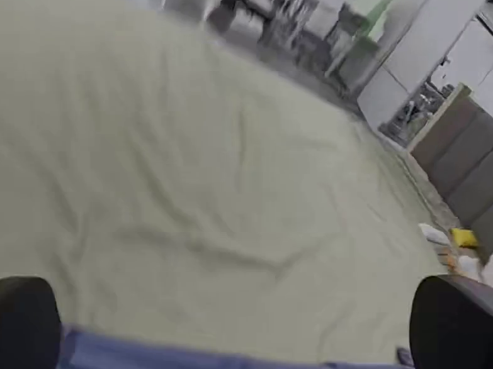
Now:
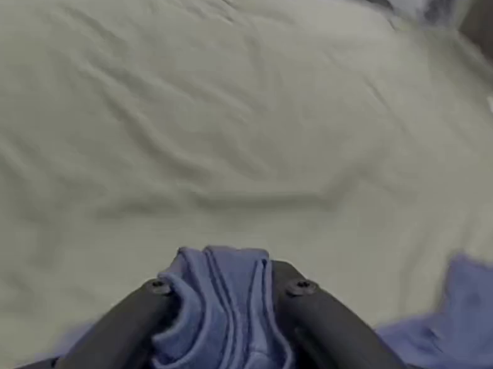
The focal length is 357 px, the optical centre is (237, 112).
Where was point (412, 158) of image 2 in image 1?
[347, 250]
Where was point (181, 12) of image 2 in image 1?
[188, 76]
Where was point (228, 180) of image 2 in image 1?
[210, 232]
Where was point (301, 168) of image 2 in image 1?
[263, 237]
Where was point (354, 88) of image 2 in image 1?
[314, 183]
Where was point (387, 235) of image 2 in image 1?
[317, 303]
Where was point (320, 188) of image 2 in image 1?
[275, 256]
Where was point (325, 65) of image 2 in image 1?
[295, 158]
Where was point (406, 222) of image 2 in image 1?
[333, 297]
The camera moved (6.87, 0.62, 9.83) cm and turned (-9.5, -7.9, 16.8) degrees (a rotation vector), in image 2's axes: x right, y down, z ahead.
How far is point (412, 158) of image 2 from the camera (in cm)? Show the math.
Match in image 1: (347, 250)
Lens distortion: too large to triangulate
Depth ~ 45.0 cm
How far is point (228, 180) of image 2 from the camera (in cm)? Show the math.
Match in image 1: (210, 232)
Lens distortion: too large to triangulate
Depth ~ 34.2 cm
